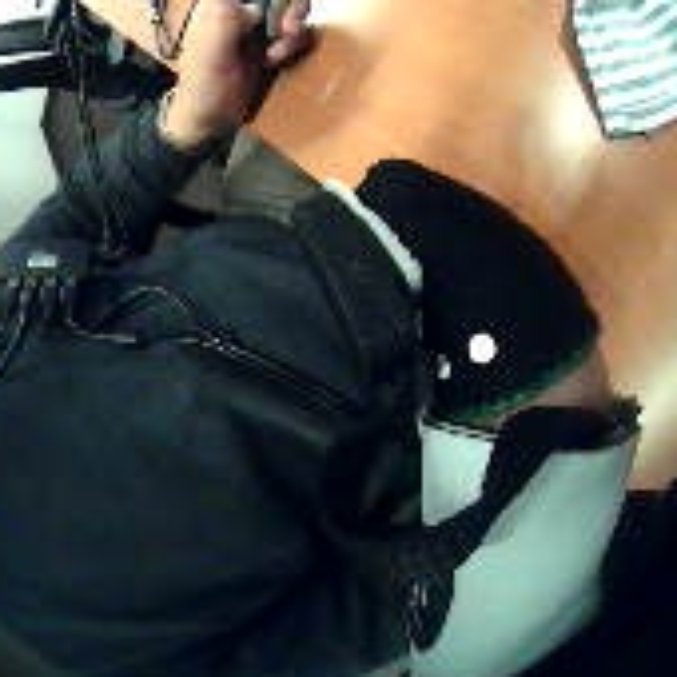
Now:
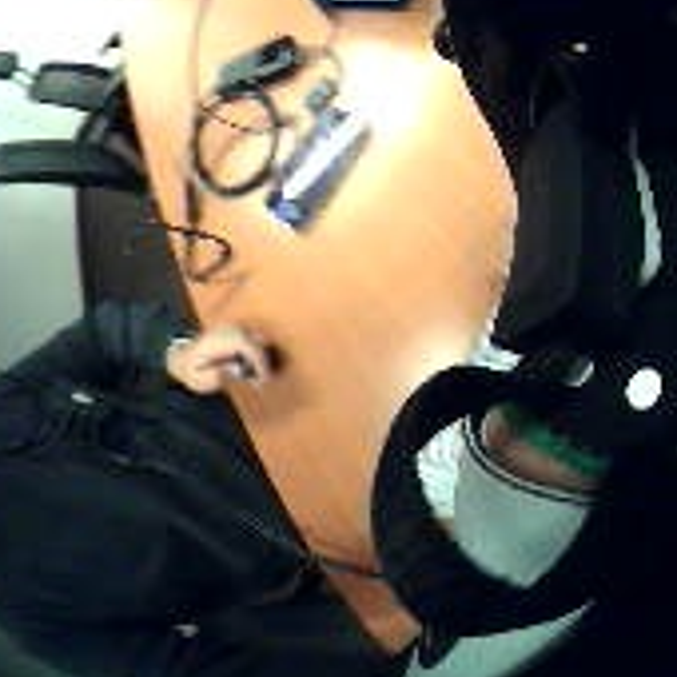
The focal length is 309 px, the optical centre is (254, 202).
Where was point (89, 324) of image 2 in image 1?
[66, 190]
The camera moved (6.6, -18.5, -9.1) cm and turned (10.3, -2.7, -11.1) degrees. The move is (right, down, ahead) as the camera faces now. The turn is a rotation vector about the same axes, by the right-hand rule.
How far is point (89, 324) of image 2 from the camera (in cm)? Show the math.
Same point in image 1: (66, 190)
Lens distortion: too large to triangulate
Depth by eye ~ 42.7 cm
